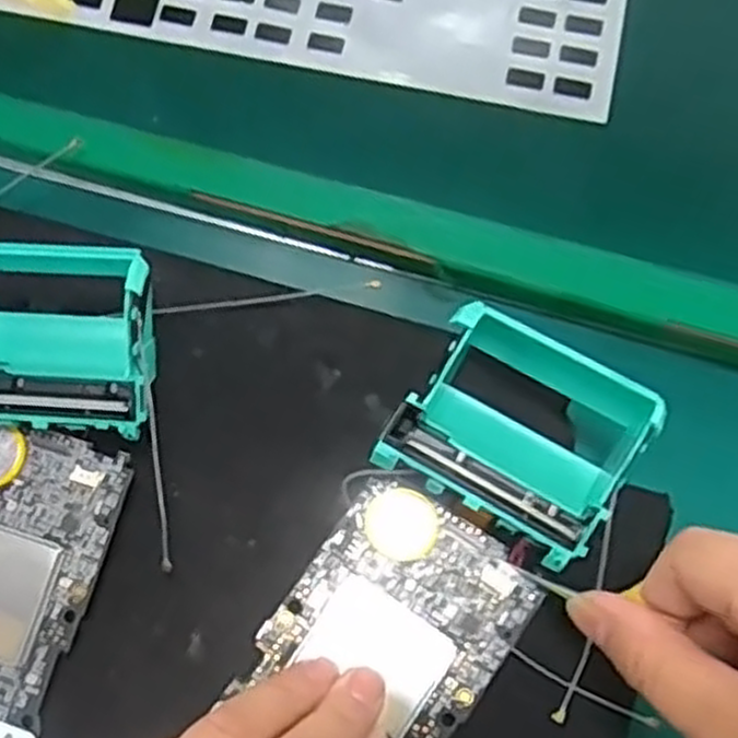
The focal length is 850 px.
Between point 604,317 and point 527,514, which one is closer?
point 527,514

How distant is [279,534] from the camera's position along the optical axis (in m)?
0.292

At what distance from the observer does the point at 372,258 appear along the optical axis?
330mm

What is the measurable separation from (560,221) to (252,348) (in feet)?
0.410

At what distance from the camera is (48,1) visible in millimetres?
332

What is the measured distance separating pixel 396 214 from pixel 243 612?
153 millimetres

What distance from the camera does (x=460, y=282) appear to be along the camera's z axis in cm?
32.8

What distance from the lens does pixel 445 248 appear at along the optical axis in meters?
0.323

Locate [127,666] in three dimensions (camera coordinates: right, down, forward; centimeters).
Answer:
(-8.1, 10.0, 27.2)

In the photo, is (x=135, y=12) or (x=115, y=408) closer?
(x=115, y=408)

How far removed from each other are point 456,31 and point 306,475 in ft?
0.613

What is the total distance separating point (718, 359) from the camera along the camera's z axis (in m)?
0.339

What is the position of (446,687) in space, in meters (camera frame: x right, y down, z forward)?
(0.024, 0.102, 0.275)

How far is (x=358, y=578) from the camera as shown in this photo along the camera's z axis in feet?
0.936

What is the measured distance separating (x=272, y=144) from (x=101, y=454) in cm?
13.8

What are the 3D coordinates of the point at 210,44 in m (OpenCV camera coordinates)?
(-0.064, -0.129, 0.340)

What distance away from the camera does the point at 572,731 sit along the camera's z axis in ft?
0.925

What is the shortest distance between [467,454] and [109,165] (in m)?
0.171

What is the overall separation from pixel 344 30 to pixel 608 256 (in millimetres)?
135

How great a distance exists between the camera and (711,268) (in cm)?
34.1

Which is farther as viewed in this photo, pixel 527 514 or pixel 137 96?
pixel 137 96
